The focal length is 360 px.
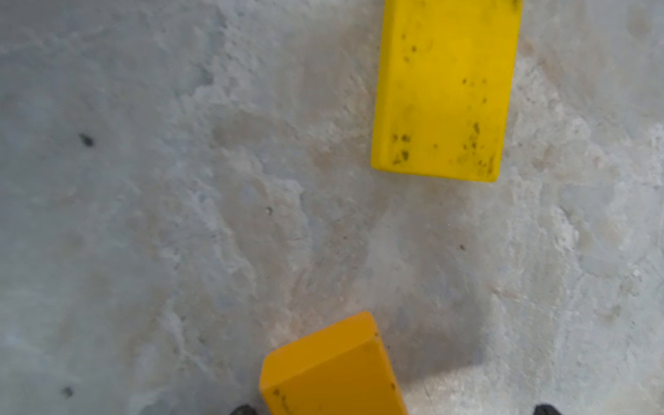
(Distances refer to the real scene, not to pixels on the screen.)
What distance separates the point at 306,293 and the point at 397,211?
0.031 metres

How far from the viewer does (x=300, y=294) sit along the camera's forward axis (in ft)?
0.320

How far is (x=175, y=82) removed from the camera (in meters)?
0.088

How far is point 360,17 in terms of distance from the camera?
0.288ft

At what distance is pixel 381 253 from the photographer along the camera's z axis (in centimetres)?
9.7

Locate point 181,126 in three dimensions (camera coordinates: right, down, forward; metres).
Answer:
(-0.033, -0.017, 0.090)

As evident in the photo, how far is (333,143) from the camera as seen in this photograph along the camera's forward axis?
0.092 m

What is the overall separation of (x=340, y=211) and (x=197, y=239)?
0.034 metres

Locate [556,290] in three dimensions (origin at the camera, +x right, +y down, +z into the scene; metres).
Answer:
(0.070, 0.025, 0.103)

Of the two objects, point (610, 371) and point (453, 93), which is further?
point (610, 371)

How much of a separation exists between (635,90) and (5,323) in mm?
171

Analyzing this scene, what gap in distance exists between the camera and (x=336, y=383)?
0.281 feet

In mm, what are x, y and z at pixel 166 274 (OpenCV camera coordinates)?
(-38, 15, 95)

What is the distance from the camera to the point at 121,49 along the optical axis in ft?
0.285

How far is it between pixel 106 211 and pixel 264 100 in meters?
0.042

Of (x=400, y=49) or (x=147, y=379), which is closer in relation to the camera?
(x=400, y=49)

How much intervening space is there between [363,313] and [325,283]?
0.49 inches

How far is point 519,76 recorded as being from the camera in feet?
0.302

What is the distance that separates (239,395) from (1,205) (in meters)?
0.066

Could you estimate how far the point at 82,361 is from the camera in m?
0.097
